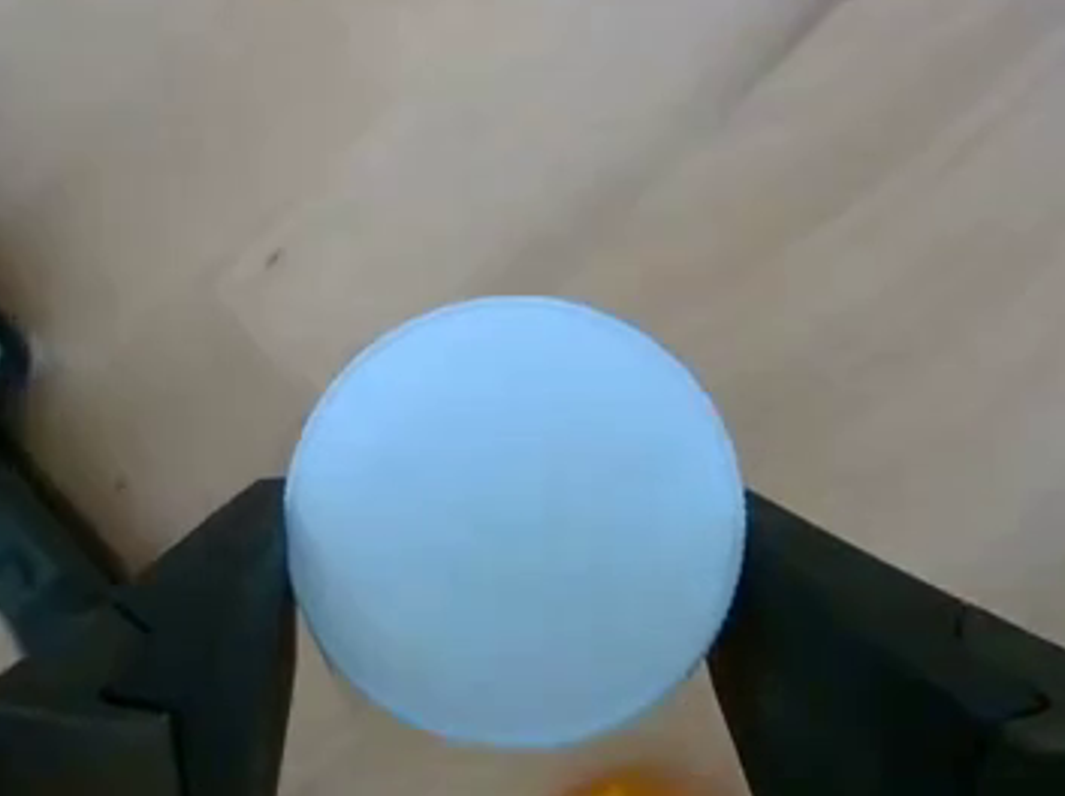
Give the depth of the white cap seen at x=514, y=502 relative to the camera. 3.7 in
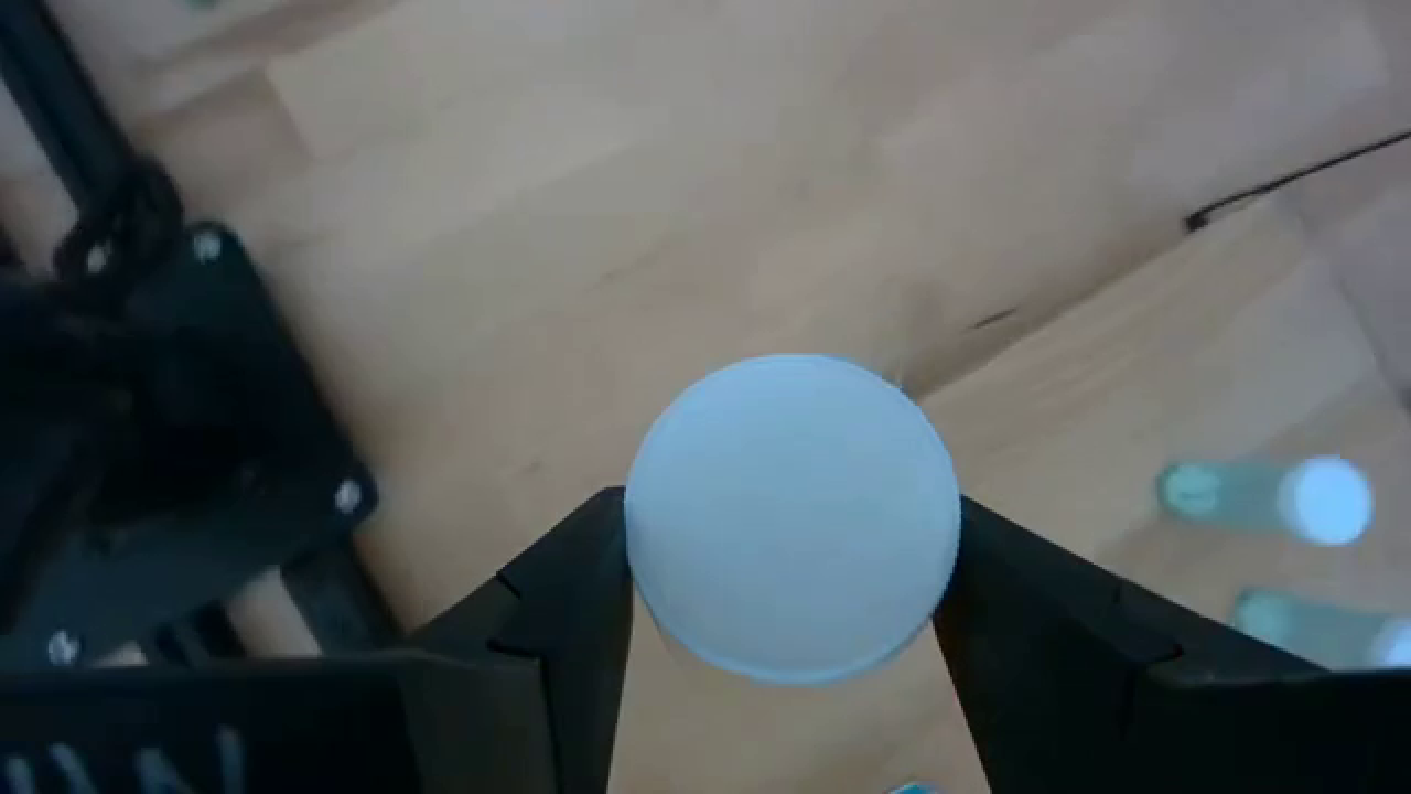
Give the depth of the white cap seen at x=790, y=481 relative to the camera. 3.7 in
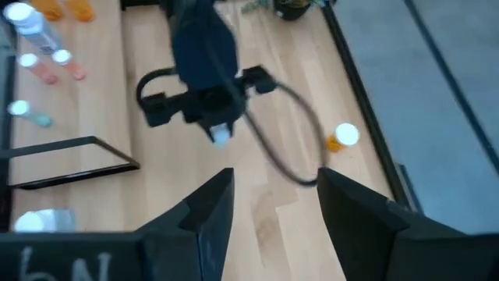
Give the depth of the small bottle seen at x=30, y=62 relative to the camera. 16.9 in
